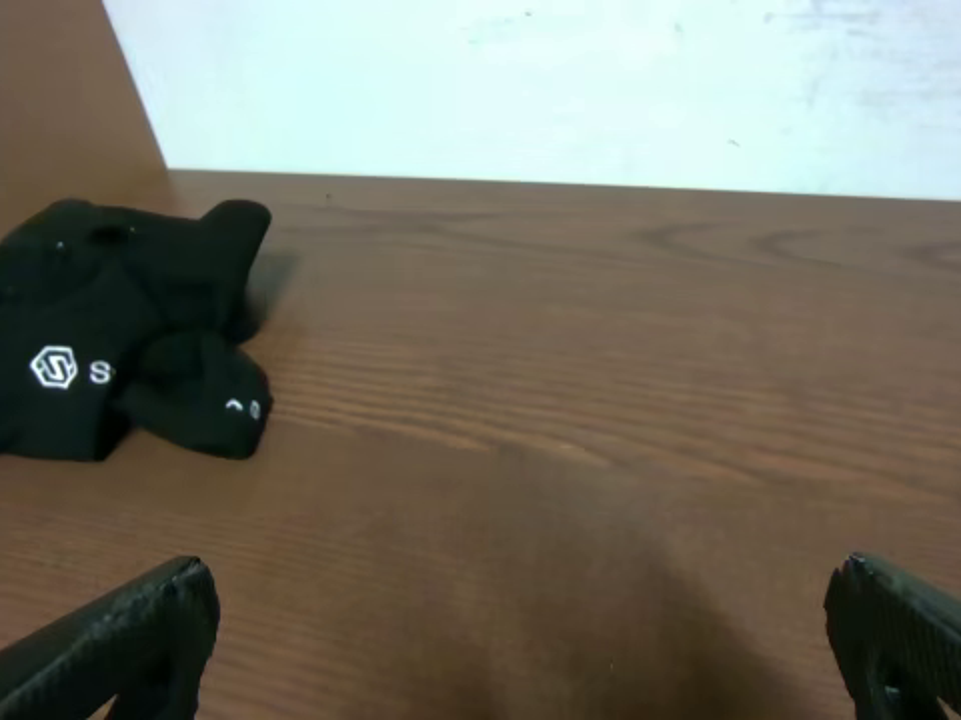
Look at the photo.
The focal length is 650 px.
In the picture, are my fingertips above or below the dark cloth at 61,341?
The fingertips appear below the dark cloth at 61,341 in the picture.
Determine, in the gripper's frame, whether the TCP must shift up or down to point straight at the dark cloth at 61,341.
You'd move down.
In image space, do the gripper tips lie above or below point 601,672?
The gripper tips appear above point 601,672 in the image.
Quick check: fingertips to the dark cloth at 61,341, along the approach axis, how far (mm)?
That'd be 241 millimeters.
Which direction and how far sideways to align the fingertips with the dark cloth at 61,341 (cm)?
Maybe 24.7 centimeters to the left.
